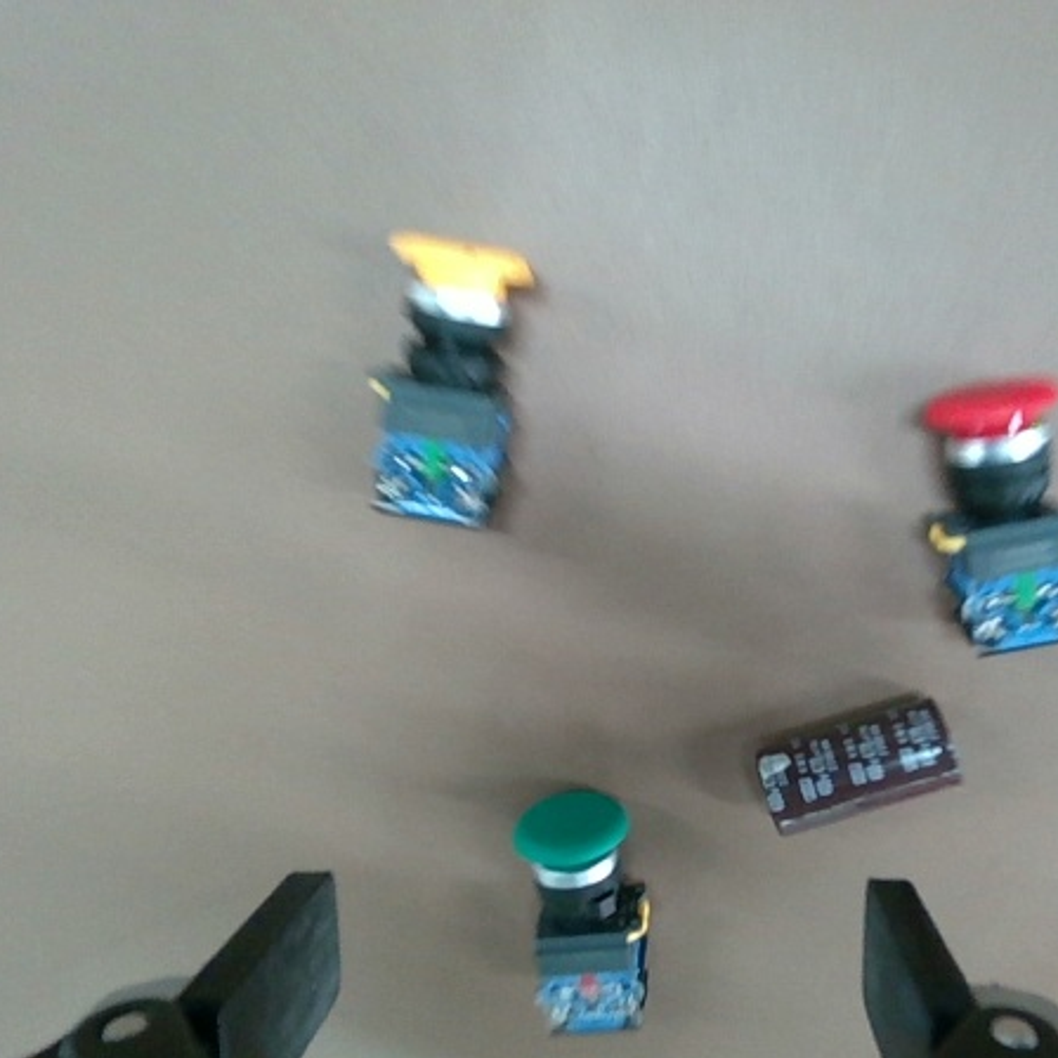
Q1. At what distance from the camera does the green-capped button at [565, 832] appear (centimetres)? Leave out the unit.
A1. 30

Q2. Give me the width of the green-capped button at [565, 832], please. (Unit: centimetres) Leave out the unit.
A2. 4

